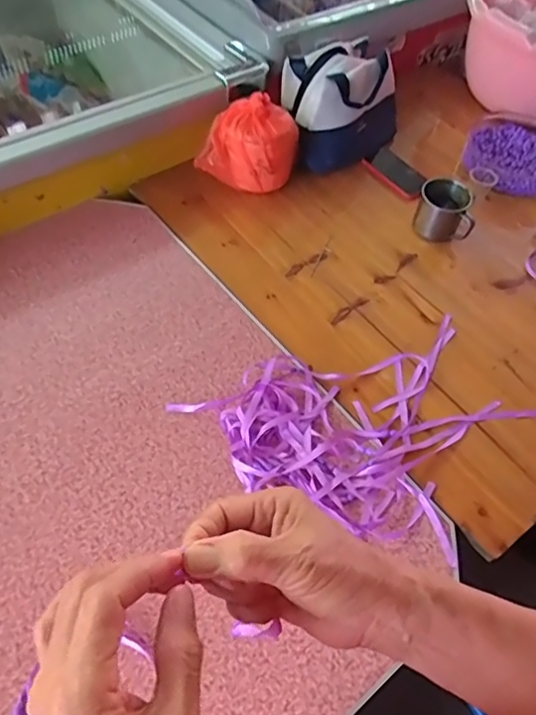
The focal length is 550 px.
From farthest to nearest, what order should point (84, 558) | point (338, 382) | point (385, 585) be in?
point (338, 382) → point (84, 558) → point (385, 585)

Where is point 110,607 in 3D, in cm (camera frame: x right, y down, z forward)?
(-7.0, 11.2, 24.8)

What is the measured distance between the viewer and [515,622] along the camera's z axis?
320 mm

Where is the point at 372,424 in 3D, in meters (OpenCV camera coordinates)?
(0.142, 0.091, 0.754)

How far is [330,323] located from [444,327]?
0.176 meters

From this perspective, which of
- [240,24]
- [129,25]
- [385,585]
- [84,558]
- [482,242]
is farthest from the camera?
[129,25]

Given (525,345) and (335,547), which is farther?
(525,345)

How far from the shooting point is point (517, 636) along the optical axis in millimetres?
317

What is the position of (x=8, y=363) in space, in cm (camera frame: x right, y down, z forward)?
(-35.9, 0.9, 76.7)

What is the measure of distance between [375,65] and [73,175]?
1.872 ft

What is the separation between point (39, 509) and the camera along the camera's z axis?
2.159 feet

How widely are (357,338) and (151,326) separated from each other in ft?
1.015

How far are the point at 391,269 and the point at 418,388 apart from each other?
0.769 feet

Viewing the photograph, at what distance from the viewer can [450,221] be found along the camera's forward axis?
0.931 metres

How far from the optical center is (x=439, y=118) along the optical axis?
124.9cm

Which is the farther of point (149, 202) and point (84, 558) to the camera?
point (149, 202)

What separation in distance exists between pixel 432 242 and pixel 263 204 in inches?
11.99

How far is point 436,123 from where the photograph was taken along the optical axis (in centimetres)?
124.7

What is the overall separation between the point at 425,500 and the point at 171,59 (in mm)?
963

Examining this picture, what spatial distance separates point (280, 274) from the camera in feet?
2.934

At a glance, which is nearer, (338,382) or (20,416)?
(20,416)

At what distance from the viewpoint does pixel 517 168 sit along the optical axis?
1.048 meters

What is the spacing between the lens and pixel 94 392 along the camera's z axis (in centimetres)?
75.2
